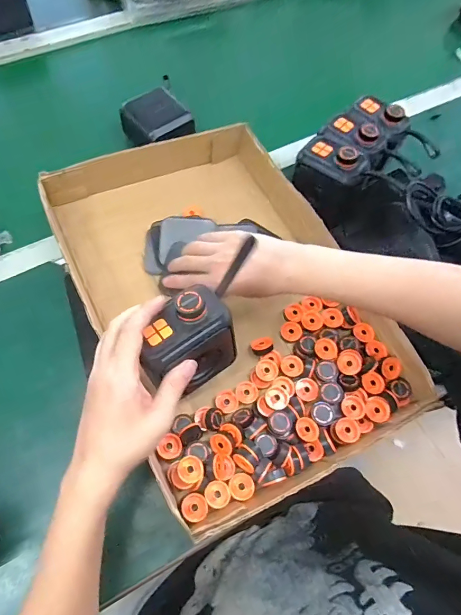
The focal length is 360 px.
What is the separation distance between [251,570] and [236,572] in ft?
0.07

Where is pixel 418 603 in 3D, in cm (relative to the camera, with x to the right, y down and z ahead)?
(12.7, 20.3, 24.6)

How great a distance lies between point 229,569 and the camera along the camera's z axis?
0.40m

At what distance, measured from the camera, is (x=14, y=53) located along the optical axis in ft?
2.24

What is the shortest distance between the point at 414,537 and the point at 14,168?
95.0 centimetres

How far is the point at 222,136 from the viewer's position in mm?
552

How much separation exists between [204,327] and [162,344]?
0.04 metres

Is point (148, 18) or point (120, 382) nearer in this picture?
point (120, 382)

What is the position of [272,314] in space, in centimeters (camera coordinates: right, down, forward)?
(5.2, 1.1, 48.2)

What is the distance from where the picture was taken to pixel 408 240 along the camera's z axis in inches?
19.96

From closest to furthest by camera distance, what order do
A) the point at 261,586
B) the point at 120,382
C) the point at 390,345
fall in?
the point at 120,382 < the point at 261,586 < the point at 390,345

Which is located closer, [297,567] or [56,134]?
[297,567]

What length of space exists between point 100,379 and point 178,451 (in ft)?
0.50

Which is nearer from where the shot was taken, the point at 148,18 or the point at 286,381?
the point at 286,381

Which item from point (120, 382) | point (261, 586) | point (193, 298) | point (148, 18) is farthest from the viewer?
point (148, 18)

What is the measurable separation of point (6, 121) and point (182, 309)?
753mm

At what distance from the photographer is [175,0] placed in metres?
0.75

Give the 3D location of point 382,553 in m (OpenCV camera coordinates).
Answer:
(0.135, 0.221, 0.323)

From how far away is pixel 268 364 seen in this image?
1.410 feet

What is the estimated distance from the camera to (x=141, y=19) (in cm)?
76.2

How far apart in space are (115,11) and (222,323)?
0.80 m

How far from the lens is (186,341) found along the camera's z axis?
0.30 metres

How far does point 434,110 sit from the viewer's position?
708mm
